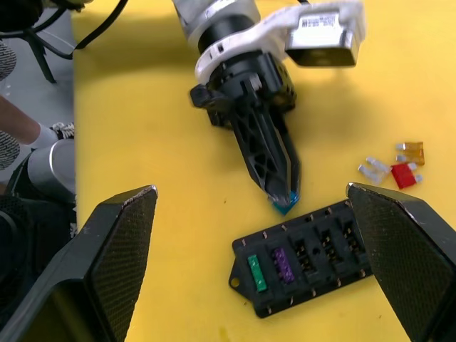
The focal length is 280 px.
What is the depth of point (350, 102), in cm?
22.4
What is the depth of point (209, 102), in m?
0.18
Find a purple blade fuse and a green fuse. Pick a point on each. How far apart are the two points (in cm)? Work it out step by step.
Purple blade fuse: pixel (279, 253), depth ≈ 17.7 cm
Green fuse: pixel (252, 259), depth ≈ 17.6 cm
Gap across the image ≈ 1.8 cm
Depth gap = 17.7 − 17.6 = 0.1 cm
Straight-line distance = √(gap across the image² + depth gap²) = √(1.8² + 0.1²) = 1.8 cm
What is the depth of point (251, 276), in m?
0.17
